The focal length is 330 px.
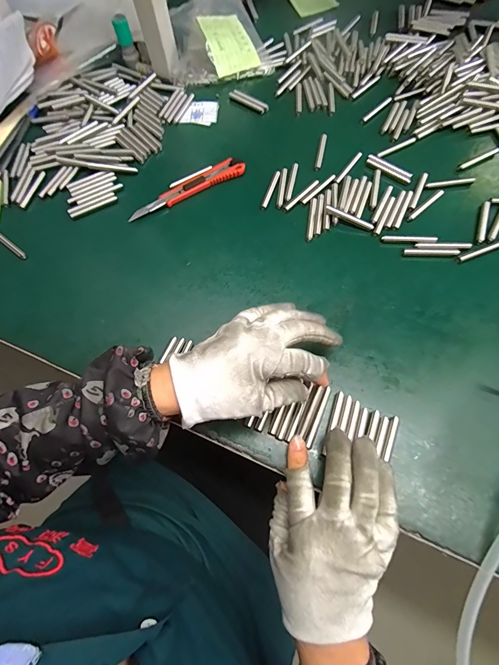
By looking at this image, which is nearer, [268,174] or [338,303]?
[338,303]

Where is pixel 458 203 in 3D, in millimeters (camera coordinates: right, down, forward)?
(245, -152, 386)

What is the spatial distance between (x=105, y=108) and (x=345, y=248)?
398 millimetres

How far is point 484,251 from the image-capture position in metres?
0.36

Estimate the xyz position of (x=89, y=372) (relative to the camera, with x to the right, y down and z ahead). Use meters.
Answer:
(-0.121, 0.030, 0.248)

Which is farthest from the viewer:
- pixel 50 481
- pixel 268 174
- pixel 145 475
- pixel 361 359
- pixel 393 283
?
pixel 145 475

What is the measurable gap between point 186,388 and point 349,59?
21.67 inches

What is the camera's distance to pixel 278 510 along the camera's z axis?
27.8cm

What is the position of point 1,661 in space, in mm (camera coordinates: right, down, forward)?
(-105, 140, 140)

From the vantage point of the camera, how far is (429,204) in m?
0.39

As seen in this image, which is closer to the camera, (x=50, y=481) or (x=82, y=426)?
(x=82, y=426)

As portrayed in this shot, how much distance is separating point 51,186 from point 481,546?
22.92 inches

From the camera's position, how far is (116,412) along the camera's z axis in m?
0.23

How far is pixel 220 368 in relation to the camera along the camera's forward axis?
0.783 feet

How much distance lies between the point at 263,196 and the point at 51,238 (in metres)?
0.26

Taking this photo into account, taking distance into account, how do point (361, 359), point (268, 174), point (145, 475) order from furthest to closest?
point (145, 475) → point (268, 174) → point (361, 359)

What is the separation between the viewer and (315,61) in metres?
0.49

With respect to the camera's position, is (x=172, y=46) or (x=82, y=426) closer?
(x=82, y=426)

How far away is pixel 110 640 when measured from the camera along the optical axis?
0.564 ft

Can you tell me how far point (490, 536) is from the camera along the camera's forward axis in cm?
25.8

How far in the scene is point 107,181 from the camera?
1.364 ft

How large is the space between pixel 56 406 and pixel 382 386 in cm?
27.4

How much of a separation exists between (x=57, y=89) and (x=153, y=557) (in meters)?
0.63
